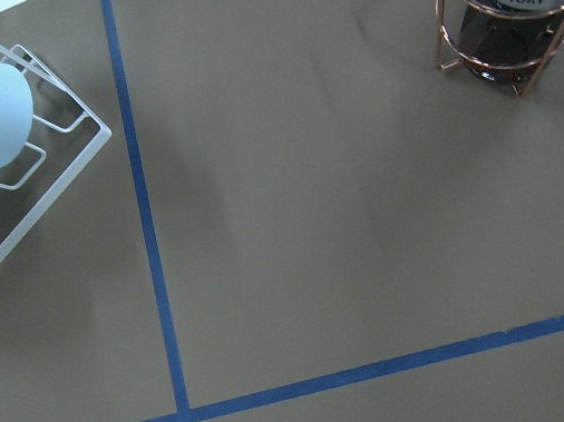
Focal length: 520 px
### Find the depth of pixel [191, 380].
It's 35.6 centimetres away.

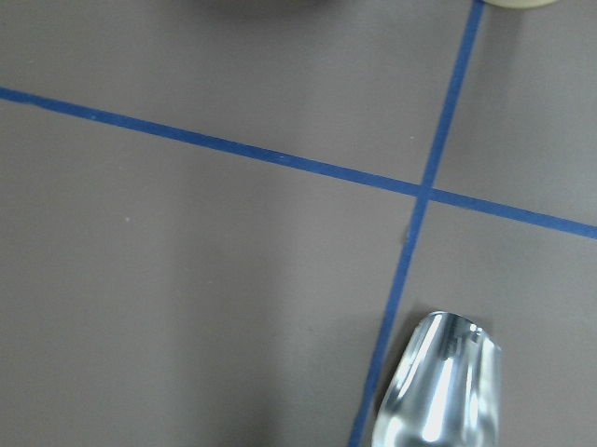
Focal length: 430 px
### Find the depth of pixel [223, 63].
It's 35.7 centimetres away.

